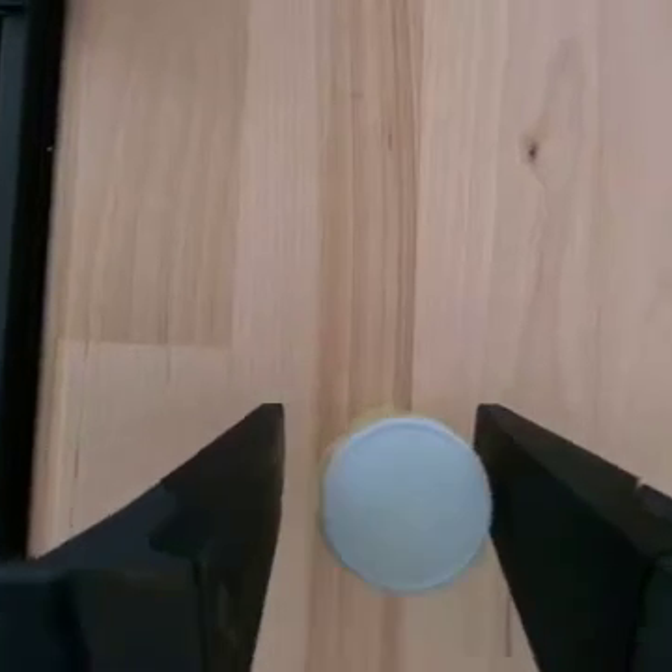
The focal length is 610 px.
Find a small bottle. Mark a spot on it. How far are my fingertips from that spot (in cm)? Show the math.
Where the fingertips would meet: at (395, 440), depth: about 10.9 cm
Small bottle: at (407, 504), depth: about 9.1 cm
Forward = object depth - fingertip depth = 9.1 - 10.9 = -1.8 cm
Right of the fingertips: about 0.0 cm
Down from the fingertips: about 0.7 cm
Straight-line distance = sqrt(forward^2 + right^2 + down^2) = sqrt((-1.8)^2 + 0.0^2 + 0.7^2) = 1.9 cm
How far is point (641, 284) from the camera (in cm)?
15.5
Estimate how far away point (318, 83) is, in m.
0.161
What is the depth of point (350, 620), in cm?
14.9
